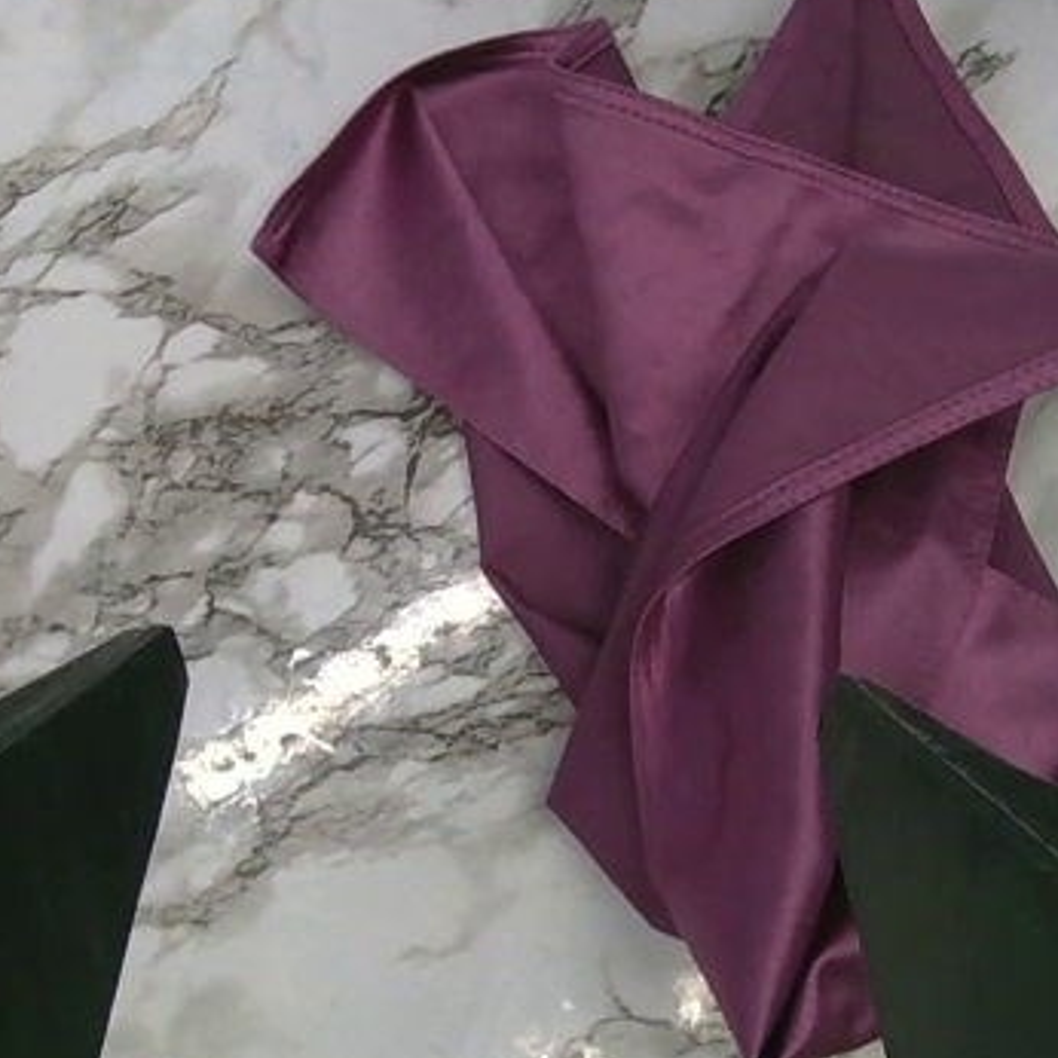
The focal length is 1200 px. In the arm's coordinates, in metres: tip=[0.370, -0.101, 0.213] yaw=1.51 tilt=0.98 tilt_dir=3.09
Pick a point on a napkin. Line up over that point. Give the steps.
Napkin: pixel (772, 478)
Going straight down, the gripper lands at: (530, 696)
Offset right in the image ≈ 0.058 m
Offset up in the image ≈ 0.050 m
Image right, in the arm's axes = (cos(yaw), sin(yaw)) = (cos(1.51), sin(1.51)) = (0.061, 0.998)
Image up, in the arm's axes = (-sin(yaw), cos(yaw)) = (-0.998, 0.061)
Move = offset right * image right + offset up * image up = 0.058 * (0.061, 0.998) + 0.050 * (-0.998, 0.061) = (-0.046, 0.061) m
Goal = tip + move = (0.370, -0.101) + (-0.046, 0.061) = (0.324, -0.040) m
Length of the move = sqrt((-0.046)^2 + 0.061^2) = 0.076 m
Lined up before the move (within 0.02 m)? 0.076 >= 0.02, so no
